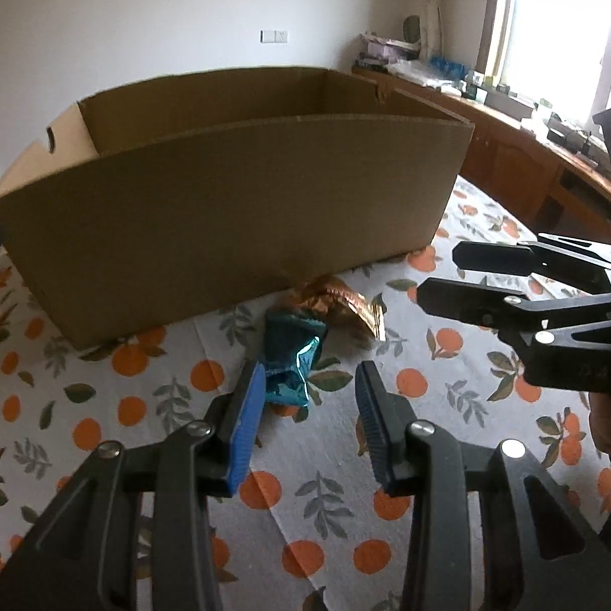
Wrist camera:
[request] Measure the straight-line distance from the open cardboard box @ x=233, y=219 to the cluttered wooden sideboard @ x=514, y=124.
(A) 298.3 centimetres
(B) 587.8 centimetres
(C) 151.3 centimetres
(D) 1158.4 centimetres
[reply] (C)
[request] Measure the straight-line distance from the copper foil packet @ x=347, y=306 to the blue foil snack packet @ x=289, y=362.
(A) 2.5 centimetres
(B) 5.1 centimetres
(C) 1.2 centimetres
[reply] (B)
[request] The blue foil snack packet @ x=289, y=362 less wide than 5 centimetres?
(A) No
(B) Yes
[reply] (B)
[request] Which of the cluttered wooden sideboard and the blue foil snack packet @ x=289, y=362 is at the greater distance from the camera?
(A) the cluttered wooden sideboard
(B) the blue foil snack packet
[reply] (A)
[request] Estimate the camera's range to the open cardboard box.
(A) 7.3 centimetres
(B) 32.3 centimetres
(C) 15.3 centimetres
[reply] (C)
